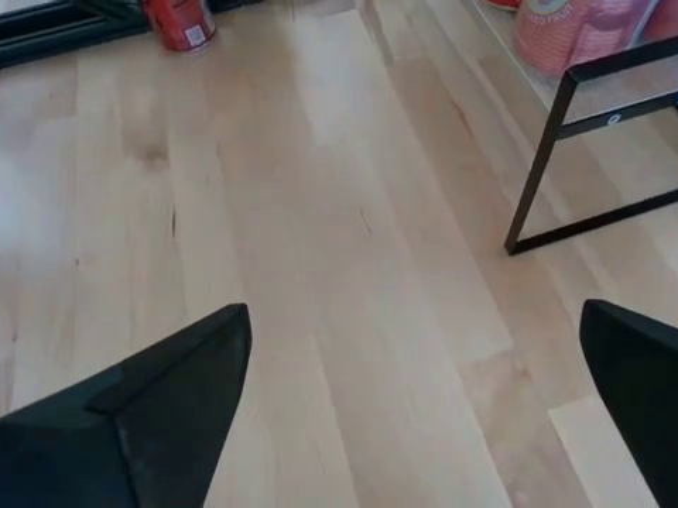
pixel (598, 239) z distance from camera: 360 millimeters
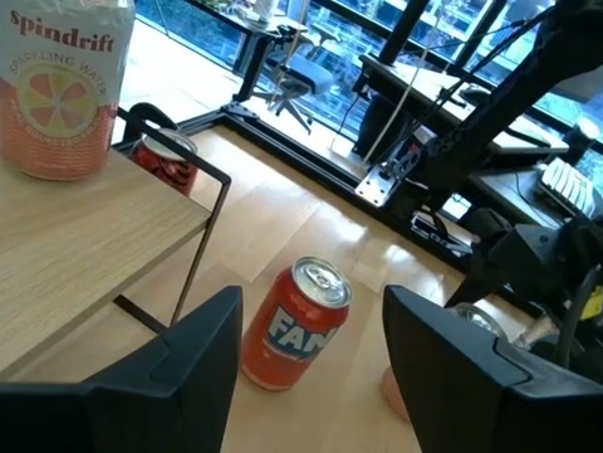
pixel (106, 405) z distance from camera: 37 millimeters
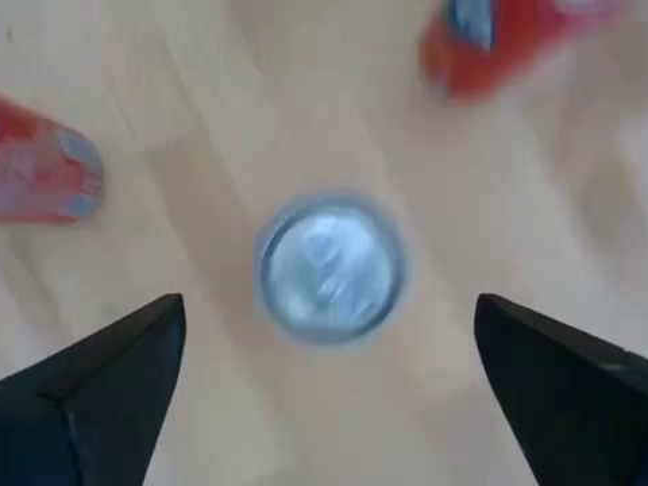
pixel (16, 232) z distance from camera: 283 millimeters
